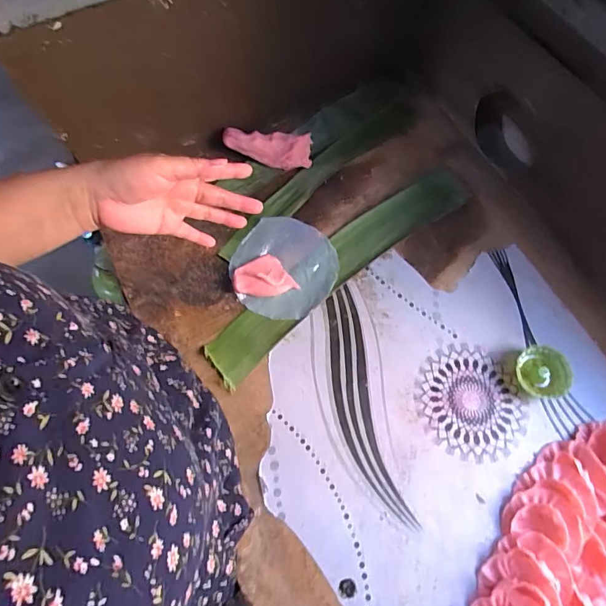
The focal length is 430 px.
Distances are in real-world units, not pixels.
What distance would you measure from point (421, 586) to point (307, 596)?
4.50 inches

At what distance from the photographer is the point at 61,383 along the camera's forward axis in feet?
0.812

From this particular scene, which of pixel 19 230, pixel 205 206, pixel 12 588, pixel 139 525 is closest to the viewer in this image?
pixel 12 588

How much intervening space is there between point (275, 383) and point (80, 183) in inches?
11.66

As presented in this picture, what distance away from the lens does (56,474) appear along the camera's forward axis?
0.215m

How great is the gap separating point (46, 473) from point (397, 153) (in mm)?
577

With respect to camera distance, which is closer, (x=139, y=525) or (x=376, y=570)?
(x=139, y=525)

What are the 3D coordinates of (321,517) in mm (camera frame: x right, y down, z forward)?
(21, 227, 473)

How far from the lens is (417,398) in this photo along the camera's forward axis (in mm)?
511

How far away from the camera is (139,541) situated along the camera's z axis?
223 millimetres

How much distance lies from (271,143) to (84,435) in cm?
48.2

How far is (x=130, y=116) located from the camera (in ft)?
1.725

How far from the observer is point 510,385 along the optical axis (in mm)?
511

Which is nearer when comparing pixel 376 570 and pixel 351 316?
pixel 376 570

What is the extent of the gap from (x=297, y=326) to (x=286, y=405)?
96mm

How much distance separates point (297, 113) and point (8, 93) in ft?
5.067

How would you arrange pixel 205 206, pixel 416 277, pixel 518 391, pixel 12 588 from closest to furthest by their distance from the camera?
pixel 12 588, pixel 205 206, pixel 518 391, pixel 416 277

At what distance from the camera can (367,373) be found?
20.77 inches

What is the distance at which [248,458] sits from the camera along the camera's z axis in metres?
0.491

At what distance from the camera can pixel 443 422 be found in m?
0.501

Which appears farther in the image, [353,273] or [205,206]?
[353,273]

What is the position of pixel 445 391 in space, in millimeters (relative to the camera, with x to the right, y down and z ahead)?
(170, 105, 512)

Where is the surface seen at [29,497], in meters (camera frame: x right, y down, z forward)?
(-0.117, 0.083, 0.198)
